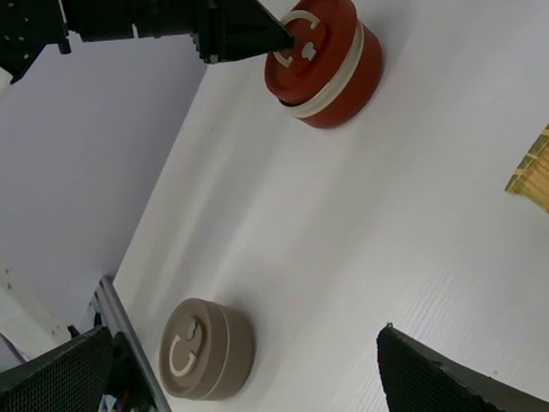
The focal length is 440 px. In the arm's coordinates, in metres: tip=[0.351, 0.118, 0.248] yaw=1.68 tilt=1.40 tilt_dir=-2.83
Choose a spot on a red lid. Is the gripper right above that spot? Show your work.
Red lid: at (324, 41)
Spot straight below the gripper: (510, 403)
Gap right in the picture ≈ -0.065 m
Gap up in the picture ≈ 0.345 m
Picture right, in the arm's axes = (cos(yaw), sin(yaw)) = (cos(1.68), sin(1.68)) = (-0.109, 0.994)
Picture up, in the arm's axes = (-sin(yaw), cos(yaw)) = (-0.994, -0.109)
Move = gap right · picture right + gap up · picture up = -0.065 · (-0.109, 0.994) + 0.345 · (-0.994, -0.109) = (-0.336, -0.102) m
Goal = tip + move = (0.351, 0.118) + (-0.336, -0.102) = (0.015, 0.016) m
Length of the move = √((-0.336)² + (-0.102)²) = 0.351 m
Lined up (within 0.02 m)? 0.351 ≥ 0.02, so no
